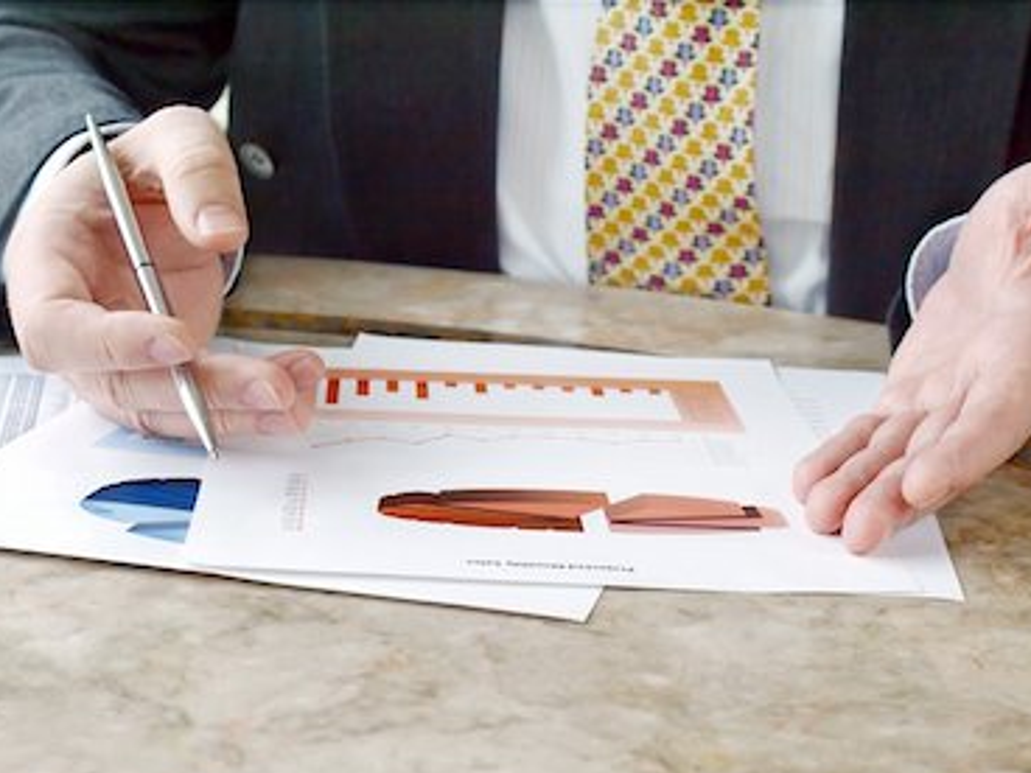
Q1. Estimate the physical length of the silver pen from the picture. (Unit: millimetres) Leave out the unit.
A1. 132

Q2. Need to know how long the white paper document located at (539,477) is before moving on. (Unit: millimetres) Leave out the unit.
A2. 261

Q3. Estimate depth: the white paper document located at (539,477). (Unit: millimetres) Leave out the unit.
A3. 975

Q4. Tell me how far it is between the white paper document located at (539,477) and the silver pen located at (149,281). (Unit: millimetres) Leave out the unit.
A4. 169

